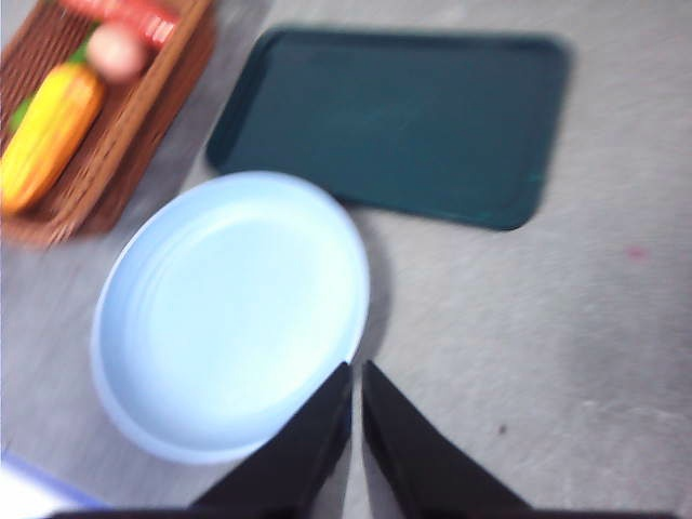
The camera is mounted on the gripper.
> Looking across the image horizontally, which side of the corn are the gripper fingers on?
Right
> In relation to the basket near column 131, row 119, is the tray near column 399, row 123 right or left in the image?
Right
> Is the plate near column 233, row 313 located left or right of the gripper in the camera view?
Left
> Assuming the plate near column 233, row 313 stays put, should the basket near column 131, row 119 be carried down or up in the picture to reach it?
Down
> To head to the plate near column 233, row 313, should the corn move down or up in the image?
Down
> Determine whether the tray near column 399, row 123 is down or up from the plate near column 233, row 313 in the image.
Up
